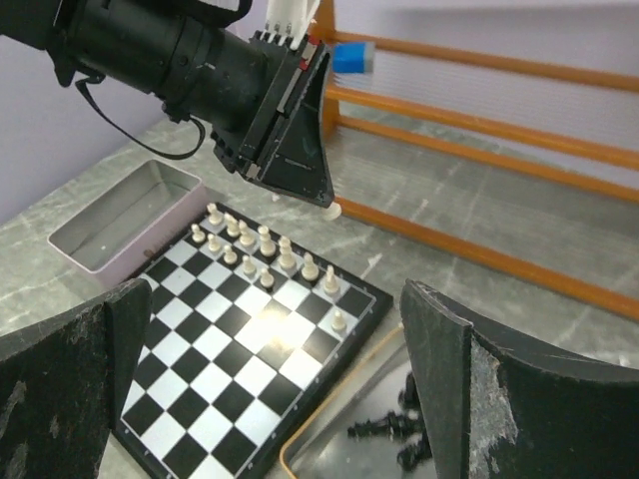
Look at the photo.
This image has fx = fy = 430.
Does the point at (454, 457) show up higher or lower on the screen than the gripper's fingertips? lower
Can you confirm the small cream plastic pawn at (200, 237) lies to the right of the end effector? nope
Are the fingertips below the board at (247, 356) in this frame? nope
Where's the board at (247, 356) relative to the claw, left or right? left
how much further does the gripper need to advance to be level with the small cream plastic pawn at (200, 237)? 28.1 cm
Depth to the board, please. 44.5 cm
